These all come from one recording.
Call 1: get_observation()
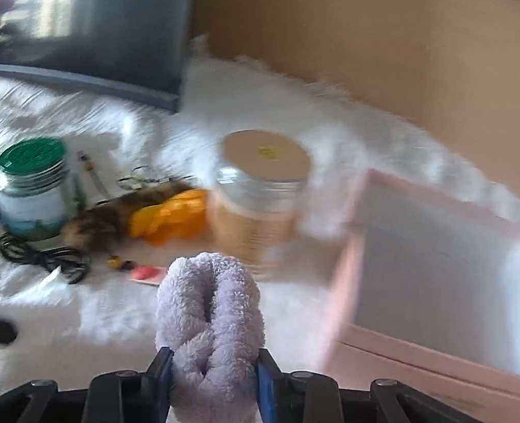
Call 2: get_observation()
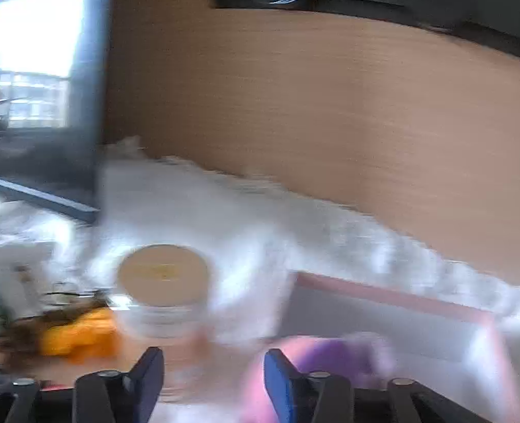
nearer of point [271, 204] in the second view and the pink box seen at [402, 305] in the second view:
the pink box seen at [402, 305] in the second view
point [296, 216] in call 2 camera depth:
15.4in
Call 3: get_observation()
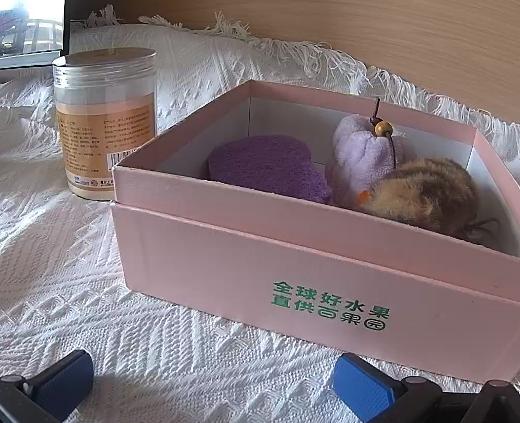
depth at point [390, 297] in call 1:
12.7in
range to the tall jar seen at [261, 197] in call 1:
10.4in
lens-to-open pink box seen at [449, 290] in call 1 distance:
13.4in
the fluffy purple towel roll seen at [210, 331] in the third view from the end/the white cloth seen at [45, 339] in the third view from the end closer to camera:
the fluffy purple towel roll
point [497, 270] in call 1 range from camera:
14.5in
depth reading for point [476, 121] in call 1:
14.8in
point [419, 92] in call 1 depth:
15.5in
